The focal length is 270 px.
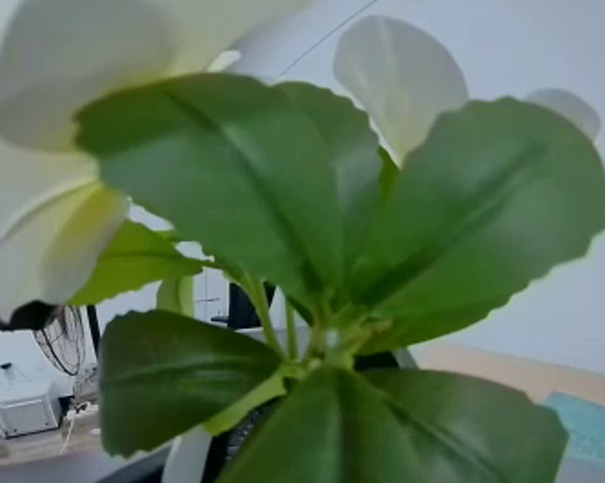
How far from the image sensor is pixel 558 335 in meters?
0.503

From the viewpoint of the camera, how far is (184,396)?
0.070m

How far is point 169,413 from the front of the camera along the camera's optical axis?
68 millimetres

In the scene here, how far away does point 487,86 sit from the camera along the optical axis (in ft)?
2.245

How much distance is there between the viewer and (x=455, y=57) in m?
0.768

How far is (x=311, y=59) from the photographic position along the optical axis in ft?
4.421

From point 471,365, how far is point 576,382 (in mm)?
246

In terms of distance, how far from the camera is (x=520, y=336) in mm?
584

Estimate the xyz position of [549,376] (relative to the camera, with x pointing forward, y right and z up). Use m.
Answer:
(0.421, 0.546, -0.272)

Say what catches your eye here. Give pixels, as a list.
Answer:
- white pot (186, 476)
- leaves (340, 438)

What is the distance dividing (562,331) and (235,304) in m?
1.128

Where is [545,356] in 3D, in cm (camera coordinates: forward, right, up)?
(51.8, 63.3, -27.1)

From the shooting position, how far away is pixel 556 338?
0.505m
